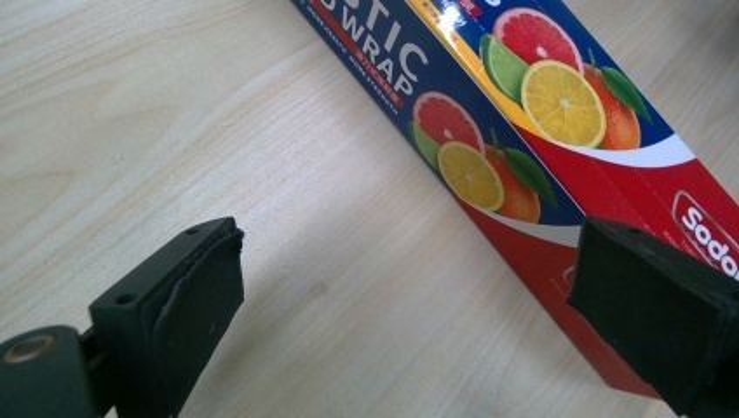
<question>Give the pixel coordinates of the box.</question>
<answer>(525, 131)</answer>
